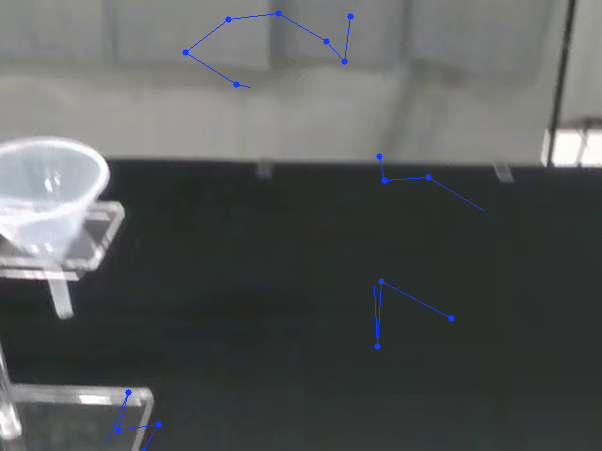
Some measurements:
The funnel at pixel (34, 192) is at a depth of 0.55 m.
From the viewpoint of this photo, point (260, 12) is 1.28 m away.
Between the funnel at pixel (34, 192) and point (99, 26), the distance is 0.82 m.
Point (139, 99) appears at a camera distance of 1.39 m.
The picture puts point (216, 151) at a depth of 1.44 m.
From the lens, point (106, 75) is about 1.36 m away.
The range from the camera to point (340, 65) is 1.35 m.
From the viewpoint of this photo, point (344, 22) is 1.31 m away.
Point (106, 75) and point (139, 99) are 0.06 m apart.
